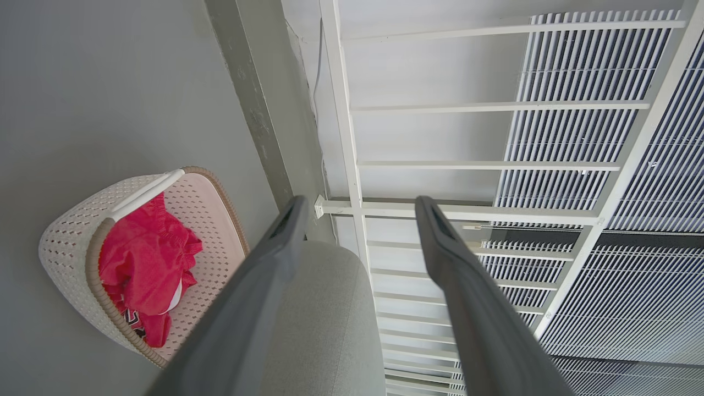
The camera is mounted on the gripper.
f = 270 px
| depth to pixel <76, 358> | 36.1 centimeters. |
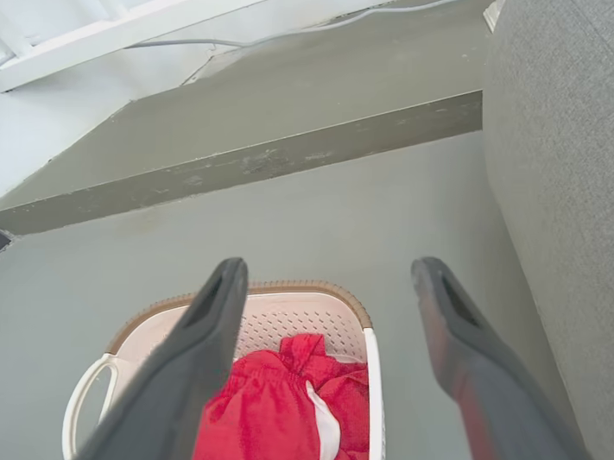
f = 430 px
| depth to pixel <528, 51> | 29.5 centimeters. |
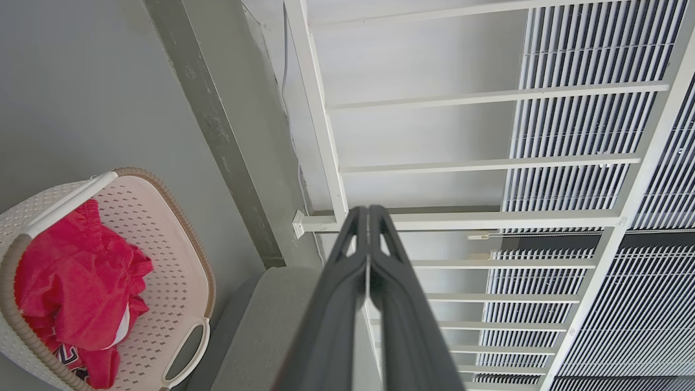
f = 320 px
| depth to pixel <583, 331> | 126.5 centimeters. |
